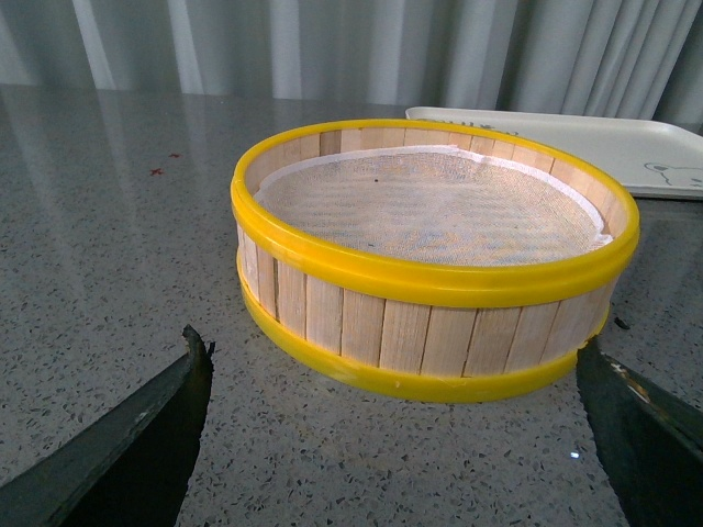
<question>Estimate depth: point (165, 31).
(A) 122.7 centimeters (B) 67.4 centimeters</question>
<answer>(B)</answer>
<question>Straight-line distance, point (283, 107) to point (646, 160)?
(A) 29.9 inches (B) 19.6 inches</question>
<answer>(B)</answer>
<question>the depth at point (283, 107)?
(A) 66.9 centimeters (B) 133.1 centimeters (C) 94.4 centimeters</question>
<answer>(A)</answer>
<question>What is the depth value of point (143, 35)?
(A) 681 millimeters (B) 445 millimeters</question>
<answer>(A)</answer>
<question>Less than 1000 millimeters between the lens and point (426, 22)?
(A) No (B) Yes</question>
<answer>(B)</answer>
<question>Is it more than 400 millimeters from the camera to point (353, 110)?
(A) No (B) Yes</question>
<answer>(B)</answer>
